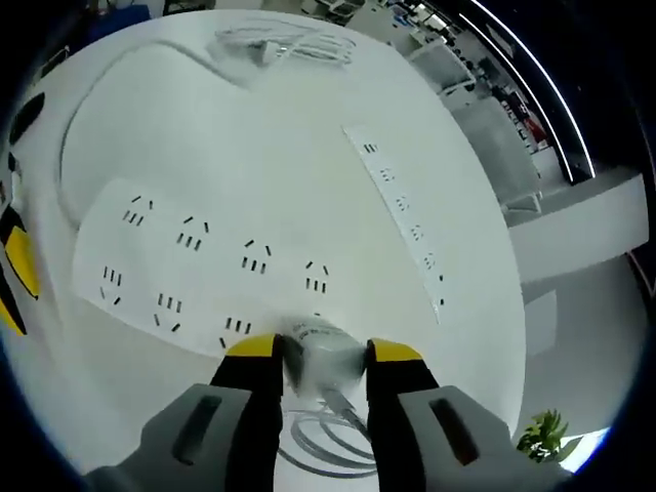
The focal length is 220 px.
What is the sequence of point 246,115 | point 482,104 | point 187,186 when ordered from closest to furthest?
point 187,186 → point 246,115 → point 482,104

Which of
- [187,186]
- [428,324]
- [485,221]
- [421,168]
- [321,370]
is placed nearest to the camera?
[321,370]

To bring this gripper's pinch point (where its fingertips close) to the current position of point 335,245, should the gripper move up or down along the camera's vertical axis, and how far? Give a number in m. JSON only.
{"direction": "up", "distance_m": 0.057}

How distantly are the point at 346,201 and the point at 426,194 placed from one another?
17.1 centimetres

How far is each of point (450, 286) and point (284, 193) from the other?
0.916 ft

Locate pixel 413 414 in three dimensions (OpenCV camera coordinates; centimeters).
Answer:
(2.7, 5.2, 4.8)

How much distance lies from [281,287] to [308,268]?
1.22 inches

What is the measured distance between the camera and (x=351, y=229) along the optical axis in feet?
0.72

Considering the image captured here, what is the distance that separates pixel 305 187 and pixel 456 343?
1.078ft

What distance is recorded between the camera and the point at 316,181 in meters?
0.21

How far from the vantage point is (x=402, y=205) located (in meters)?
0.27

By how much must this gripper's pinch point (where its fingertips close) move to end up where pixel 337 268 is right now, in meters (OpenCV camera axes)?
(-0.001, -0.036, 0.072)

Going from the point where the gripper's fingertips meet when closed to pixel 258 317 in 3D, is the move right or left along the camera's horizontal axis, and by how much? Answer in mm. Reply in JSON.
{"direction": "left", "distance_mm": 61}

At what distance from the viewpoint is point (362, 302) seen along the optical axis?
0.20 metres

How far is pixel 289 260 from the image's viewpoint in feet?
0.58

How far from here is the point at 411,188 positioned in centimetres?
29.6

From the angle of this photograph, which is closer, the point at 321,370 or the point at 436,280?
the point at 321,370

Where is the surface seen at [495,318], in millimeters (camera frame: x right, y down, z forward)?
(428, 182, 404)

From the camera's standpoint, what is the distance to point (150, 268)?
0.353ft

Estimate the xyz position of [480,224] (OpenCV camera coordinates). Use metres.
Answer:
(0.369, -0.053, 0.426)

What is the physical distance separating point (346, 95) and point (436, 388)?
14.43 inches

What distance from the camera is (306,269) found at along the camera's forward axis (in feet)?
0.60

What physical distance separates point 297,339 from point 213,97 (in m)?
0.24

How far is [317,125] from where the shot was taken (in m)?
0.23

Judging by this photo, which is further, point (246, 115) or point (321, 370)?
point (246, 115)

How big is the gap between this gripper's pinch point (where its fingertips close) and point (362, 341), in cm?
8.0

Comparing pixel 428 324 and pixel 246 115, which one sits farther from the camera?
pixel 428 324
